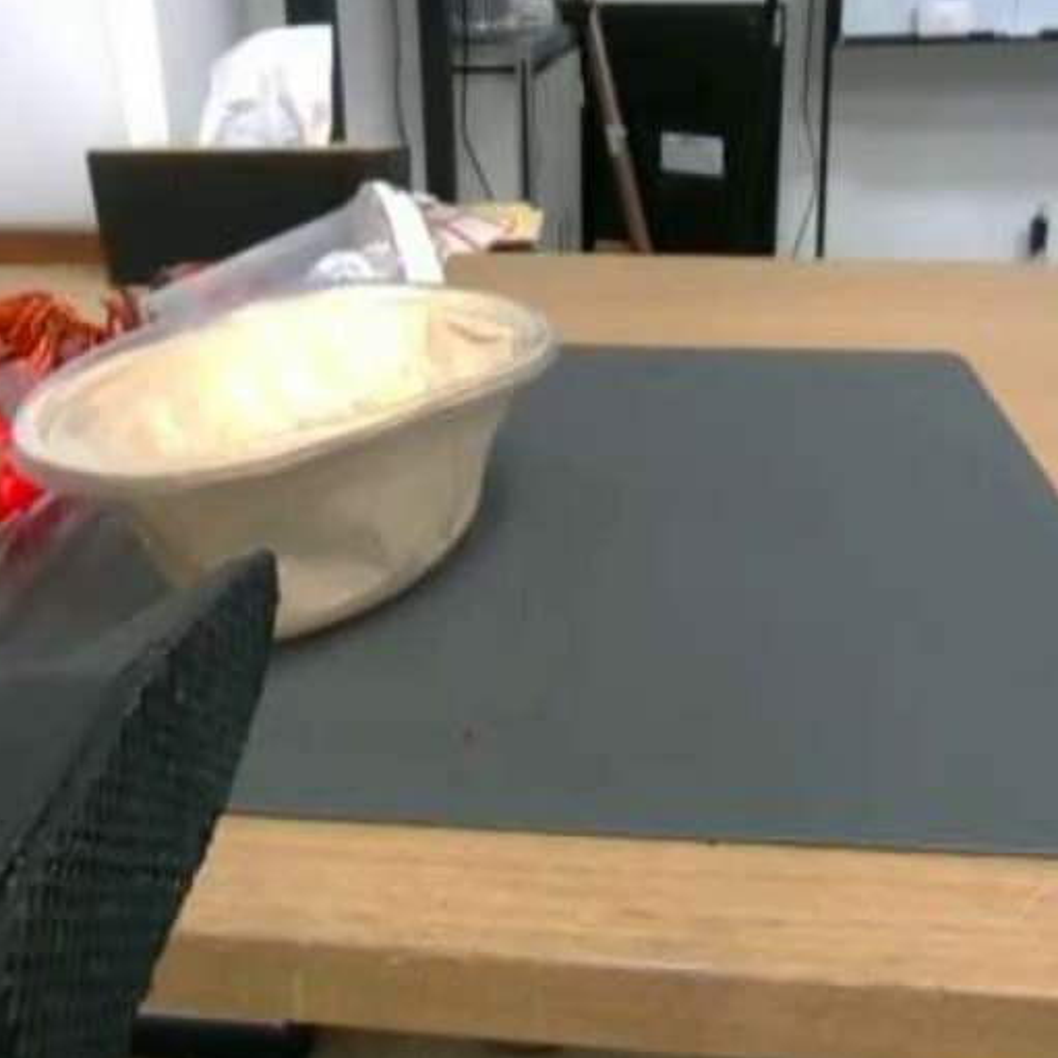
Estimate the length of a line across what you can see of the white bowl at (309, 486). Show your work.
Physical size ≈ 13.3 cm
Edge pixels: (260, 300), (345, 618)
Apparent size = √((345 − 260)² + (618 − 300)²) = 329 px
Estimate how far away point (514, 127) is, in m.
1.898
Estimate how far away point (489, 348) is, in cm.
43.2
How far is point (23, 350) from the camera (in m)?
0.567
